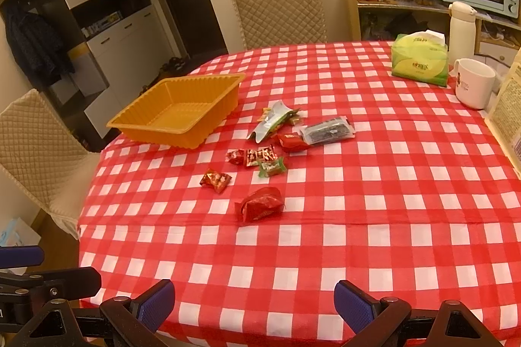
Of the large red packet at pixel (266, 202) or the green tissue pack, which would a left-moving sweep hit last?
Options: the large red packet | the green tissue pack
the large red packet
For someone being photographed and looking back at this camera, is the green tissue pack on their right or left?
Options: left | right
left
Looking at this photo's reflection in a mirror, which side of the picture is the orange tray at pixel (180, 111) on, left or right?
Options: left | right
right
